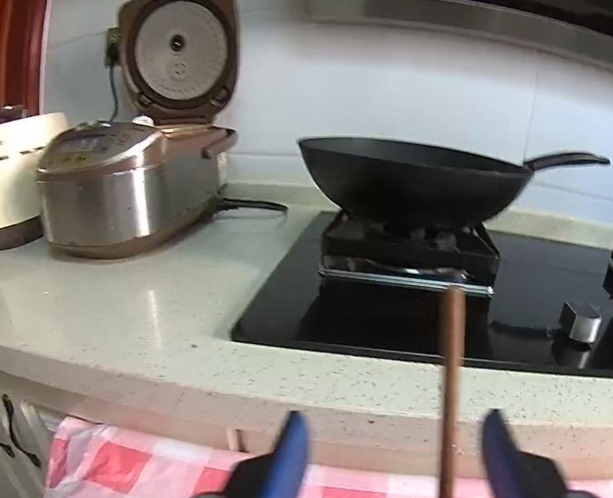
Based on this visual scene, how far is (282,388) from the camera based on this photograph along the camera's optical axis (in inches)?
12.92

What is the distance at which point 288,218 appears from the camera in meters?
0.77

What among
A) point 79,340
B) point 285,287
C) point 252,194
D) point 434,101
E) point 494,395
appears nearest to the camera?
point 494,395

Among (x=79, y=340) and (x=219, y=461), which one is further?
(x=79, y=340)

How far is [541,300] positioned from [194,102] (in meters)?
0.69

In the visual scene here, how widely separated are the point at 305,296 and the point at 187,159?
30.5 cm

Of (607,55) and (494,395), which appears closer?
(494,395)

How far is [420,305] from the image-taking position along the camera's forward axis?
0.46 meters

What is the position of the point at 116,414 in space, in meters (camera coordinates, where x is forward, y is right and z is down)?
(0.388, -0.200, 0.156)

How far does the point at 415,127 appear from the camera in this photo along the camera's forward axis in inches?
31.36

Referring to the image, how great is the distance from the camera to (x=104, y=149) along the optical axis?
52.7 cm

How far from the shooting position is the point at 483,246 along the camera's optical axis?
483 millimetres

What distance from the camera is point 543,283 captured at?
0.53m

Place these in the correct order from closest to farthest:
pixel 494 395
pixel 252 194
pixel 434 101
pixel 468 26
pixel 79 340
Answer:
pixel 494 395, pixel 79 340, pixel 468 26, pixel 434 101, pixel 252 194

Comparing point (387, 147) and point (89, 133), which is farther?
point (387, 147)

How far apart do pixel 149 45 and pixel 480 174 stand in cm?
67.0

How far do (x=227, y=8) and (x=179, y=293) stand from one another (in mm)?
503

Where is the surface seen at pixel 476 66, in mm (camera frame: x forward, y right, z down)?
(731, 301, -359)

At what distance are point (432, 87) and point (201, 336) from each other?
62.6cm

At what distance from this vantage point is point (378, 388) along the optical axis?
326mm

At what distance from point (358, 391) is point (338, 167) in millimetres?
257

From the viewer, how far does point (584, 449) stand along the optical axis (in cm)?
27.3

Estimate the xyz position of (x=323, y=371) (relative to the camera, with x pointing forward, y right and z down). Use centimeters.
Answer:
(34.9, 1.3, 10.1)
